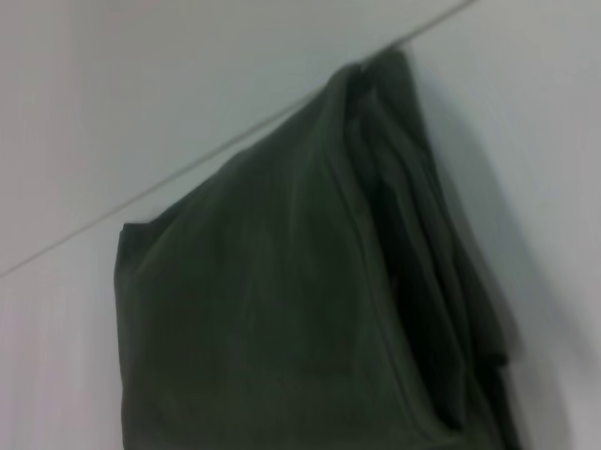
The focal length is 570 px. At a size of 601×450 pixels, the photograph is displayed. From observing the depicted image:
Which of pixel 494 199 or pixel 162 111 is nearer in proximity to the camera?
pixel 494 199

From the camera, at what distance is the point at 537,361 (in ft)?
0.80

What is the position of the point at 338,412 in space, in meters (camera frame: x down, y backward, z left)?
(0.095, -0.290, -0.016)

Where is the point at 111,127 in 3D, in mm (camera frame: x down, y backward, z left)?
(-93, -534, 182)

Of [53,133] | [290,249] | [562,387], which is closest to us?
[562,387]

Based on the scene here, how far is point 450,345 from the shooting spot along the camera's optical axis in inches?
10.15

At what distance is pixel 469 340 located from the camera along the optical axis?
258 millimetres

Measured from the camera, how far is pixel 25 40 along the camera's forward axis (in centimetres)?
71.4

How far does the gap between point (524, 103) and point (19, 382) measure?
52.7 cm

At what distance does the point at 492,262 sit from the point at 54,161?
1.610 feet

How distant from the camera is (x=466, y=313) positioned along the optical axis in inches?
10.39

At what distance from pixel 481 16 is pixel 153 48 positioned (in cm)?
31.4

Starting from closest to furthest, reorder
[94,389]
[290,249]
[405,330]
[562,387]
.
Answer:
[562,387]
[405,330]
[290,249]
[94,389]

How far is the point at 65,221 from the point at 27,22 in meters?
0.32

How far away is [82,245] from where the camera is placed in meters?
0.53

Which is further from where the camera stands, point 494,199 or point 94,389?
point 94,389

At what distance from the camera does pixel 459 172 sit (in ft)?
0.94

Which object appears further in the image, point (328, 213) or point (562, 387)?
point (328, 213)

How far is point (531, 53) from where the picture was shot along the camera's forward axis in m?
0.28

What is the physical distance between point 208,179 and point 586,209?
0.823ft

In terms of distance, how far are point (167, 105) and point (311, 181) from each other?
0.724 feet

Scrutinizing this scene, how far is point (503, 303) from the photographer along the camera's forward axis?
0.851 feet

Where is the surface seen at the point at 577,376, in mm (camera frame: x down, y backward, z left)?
(61, -233, -110)
